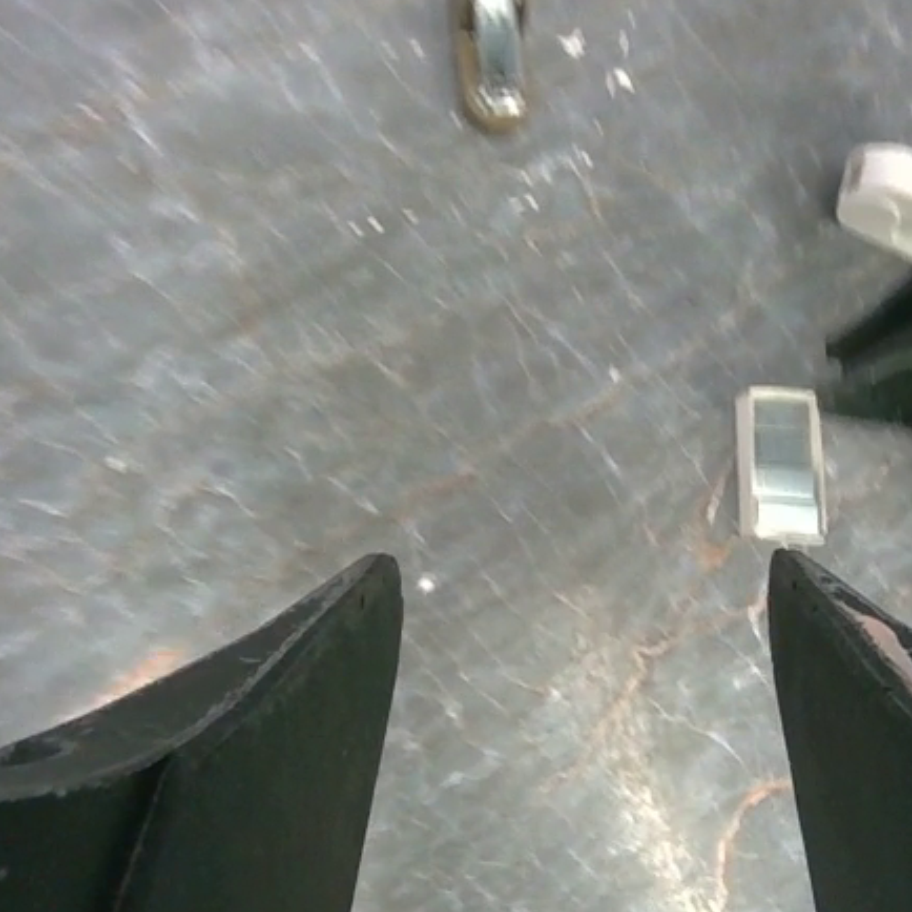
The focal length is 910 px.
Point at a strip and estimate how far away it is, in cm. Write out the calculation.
Location: (780, 463)
Edge pixels: (736, 468), (822, 464)
Size in pixels = sqrt((822 - 736)**2 + (468 - 464)**2) = 86 px
Physical size ~ 3.4 cm
Depth = focal length * physical size / size in pixels = 910 * 3.4 / 86 = 36.0 cm
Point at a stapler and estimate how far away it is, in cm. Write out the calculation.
Location: (490, 38)
Edge pixels: (454, 44), (522, 44)
Size in pixels = 522 - 454 = 68 px
Physical size ~ 2.6 cm
Depth = focal length * physical size / size in pixels = 910 * 2.6 / 68 = 34.8 cm
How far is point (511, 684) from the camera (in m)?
0.311
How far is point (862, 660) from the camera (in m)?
0.097
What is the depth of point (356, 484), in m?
0.310
